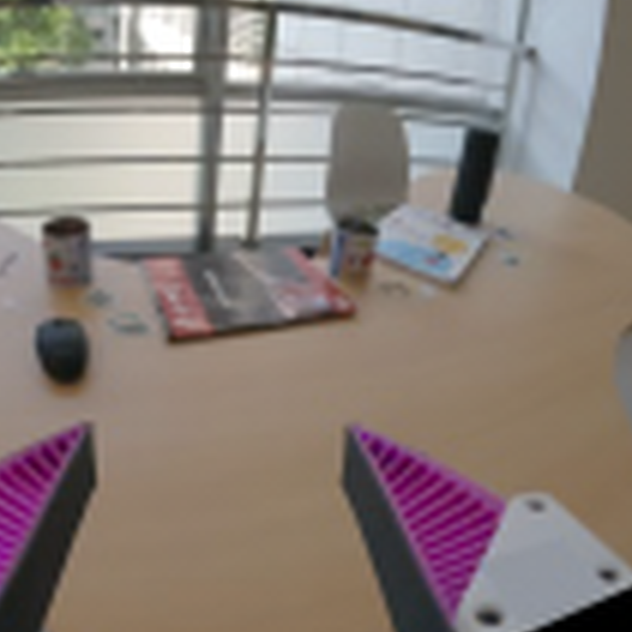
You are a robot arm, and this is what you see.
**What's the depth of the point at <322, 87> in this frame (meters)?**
2.061 meters

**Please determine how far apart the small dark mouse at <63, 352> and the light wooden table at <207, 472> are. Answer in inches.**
8.4 inches

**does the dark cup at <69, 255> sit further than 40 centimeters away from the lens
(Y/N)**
Y

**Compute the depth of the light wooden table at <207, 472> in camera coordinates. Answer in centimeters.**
49.3 centimeters

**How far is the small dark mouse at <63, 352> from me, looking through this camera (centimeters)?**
54.2 centimeters

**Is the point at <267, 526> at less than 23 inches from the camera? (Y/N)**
Y

